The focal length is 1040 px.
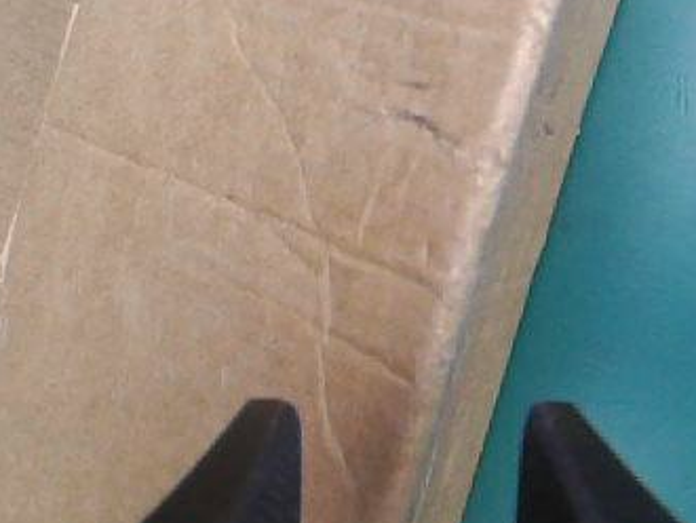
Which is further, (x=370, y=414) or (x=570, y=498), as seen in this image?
(x=370, y=414)

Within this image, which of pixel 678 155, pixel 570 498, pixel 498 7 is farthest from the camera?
pixel 678 155

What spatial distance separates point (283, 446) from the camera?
108 mm

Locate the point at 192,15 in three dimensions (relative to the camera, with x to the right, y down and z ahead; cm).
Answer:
(-2.8, -4.4, 18.8)

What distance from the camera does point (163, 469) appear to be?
18.5 cm

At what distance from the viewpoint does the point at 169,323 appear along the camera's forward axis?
186 mm

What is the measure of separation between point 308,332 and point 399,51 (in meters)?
0.05

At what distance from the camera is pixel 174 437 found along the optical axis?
0.601ft

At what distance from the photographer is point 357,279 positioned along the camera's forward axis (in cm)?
16.1

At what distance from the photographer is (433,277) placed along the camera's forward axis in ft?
0.50

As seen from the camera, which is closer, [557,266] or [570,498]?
[570,498]

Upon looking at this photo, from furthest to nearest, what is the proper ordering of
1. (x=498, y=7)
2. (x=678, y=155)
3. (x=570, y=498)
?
(x=678, y=155) > (x=498, y=7) > (x=570, y=498)

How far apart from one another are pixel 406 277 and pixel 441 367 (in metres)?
0.01

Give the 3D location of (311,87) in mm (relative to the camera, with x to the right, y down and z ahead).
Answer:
(-6, -28, 169)

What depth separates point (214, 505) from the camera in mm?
94

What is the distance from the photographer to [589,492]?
0.315 ft

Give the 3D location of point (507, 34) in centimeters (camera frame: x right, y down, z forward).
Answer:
(2.3, -3.3, 14.9)

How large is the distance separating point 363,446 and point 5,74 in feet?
0.61

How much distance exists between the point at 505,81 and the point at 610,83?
10.5 centimetres

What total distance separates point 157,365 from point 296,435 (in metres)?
0.08

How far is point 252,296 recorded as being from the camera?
0.571ft

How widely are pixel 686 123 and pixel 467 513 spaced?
108 millimetres

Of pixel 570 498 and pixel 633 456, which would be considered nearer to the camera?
pixel 570 498
